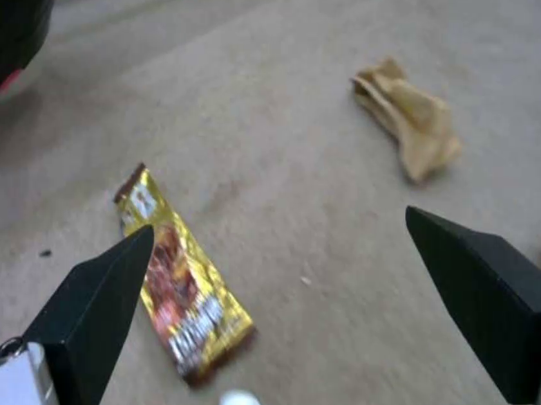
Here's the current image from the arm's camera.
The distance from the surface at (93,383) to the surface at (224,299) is 23.1 centimeters.
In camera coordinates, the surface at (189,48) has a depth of 60.2 centimeters.
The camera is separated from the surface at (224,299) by 30.6 centimeters.
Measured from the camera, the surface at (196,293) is 30.6 centimeters away.
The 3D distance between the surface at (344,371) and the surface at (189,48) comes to 51.2 centimeters.
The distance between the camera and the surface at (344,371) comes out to 28.8 centimeters.
